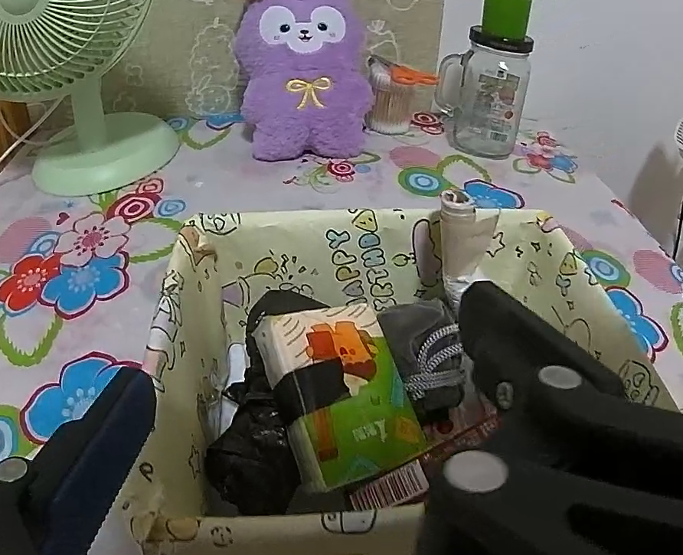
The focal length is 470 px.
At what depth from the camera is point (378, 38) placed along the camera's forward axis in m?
0.543

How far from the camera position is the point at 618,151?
2.316 ft

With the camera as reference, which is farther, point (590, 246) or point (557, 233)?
point (590, 246)

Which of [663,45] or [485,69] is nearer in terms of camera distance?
[485,69]

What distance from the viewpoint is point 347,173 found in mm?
467

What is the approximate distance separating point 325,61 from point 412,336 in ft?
1.128

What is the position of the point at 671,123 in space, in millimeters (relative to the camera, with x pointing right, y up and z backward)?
(612, 270, -680)

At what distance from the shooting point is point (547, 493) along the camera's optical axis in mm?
50

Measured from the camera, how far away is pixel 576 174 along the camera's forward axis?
0.500 m

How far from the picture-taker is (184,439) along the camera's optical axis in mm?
162

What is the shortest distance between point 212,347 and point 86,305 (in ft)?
0.464

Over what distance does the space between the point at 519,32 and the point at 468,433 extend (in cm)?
43.1

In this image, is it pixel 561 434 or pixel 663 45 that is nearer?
pixel 561 434

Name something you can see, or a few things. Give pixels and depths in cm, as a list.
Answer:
- green lid (507,16): 41.5 cm
- rolled beige cloth (462,233): 20.7 cm
- grey sock (427,350): 21.3 cm
- yellow bow (308,85): 44.4 cm
- green table fan (40,4): 26.1 cm
- crumpled black bag (247,453): 17.8 cm

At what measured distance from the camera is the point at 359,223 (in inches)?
9.17

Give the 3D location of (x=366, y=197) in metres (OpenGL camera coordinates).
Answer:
(0.023, 0.075, -0.435)

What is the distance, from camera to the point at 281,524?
0.380 feet

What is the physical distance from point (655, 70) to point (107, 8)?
0.797 m
